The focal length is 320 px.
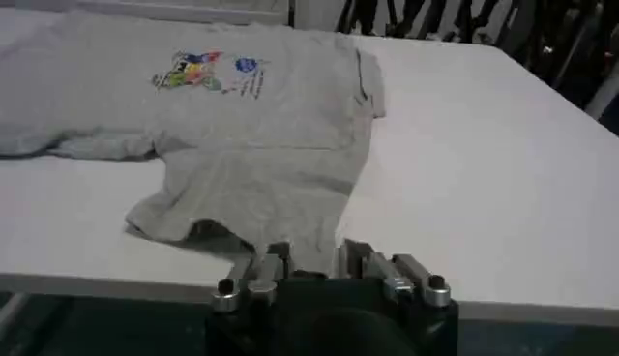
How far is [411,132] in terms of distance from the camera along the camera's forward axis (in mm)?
340

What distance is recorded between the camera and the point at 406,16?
1100mm

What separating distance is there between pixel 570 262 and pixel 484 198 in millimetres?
74

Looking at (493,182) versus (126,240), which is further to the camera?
(493,182)

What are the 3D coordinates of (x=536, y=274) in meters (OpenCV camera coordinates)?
(0.158, 0.064, 0.224)

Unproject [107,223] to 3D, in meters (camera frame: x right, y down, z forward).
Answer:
(-0.143, 0.028, 0.221)

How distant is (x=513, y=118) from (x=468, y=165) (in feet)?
0.444

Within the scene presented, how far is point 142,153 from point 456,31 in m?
1.288

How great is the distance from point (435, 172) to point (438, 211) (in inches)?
1.96

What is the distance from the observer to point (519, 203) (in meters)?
0.274

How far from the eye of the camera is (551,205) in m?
0.277

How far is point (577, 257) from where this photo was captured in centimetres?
23.8

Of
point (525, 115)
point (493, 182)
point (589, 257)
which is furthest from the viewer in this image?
point (525, 115)

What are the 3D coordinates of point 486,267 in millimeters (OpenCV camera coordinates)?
(121, 59, 224)

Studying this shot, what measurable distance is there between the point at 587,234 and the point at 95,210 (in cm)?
38.1

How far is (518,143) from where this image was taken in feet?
1.129

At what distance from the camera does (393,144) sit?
318 mm

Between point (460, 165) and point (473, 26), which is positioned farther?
point (473, 26)

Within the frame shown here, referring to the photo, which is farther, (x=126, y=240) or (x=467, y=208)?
(x=467, y=208)

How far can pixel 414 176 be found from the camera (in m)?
0.286

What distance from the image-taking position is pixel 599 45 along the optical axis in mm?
1048

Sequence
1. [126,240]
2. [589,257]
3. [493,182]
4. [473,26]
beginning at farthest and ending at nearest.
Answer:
[473,26]
[493,182]
[589,257]
[126,240]

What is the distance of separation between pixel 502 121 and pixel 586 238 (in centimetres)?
16.8
